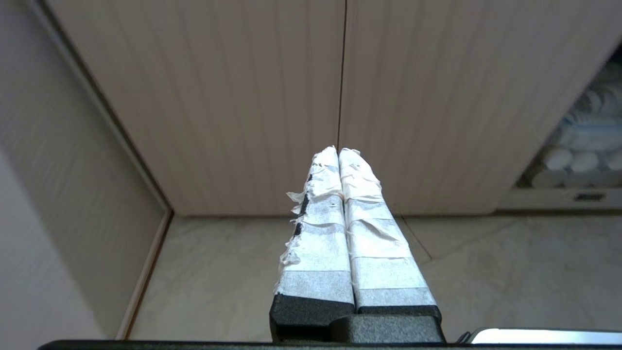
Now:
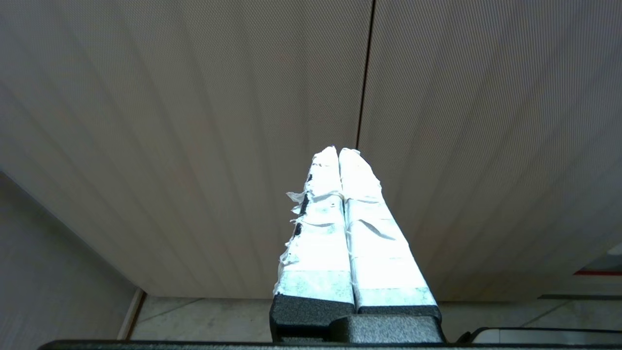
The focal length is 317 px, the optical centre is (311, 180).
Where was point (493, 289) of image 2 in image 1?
[458, 197]
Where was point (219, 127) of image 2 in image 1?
[249, 29]
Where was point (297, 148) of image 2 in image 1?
[301, 46]
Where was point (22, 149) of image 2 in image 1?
[106, 53]
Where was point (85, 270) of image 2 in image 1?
[129, 180]
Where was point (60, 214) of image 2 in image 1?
[120, 119]
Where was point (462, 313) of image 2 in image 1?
[436, 227]
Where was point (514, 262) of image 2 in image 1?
[469, 163]
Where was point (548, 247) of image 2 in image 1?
[492, 146]
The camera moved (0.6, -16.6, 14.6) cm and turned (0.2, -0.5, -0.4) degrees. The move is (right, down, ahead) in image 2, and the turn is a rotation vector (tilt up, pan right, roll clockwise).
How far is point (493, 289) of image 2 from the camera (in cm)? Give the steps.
Match in image 1: (458, 197)
Lens distortion: small
Corrected for the turn = (458, 197) rotated by (-0.2, 0.5, 0.4) degrees = (461, 199)
Shift in y = 199 − 289 = -90 px
Pixels from centre = 199 − 180 = 19 px
Depth = (focal length × move down − pixels from centre × move ahead) ÷ shift = (317 × (-16.6) − 19 × 14.6) ÷ (-90) = (-5262.2 − 277.4) ÷ (-90) = -5539.6 ÷ (-90) = 61.6 cm
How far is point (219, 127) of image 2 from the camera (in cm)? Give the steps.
Match in image 1: (249, 29)
Lens distortion: small
Corrected for the turn = (249, 29) rotated by (-0.2, 0.5, 0.4) degrees = (253, 30)
Shift in y = 30 − 127 = -97 px
Pixels from centre = 30 − 180 = -150 px
Depth = (focal length × move down − pixels from centre × move ahead) ÷ shift = (317 × (-16.6) − (-150) × 14.6) ÷ (-97) = (-5262.2 − (-2190)) ÷ (-97) = -3072.2 ÷ (-97) = 31.7 cm
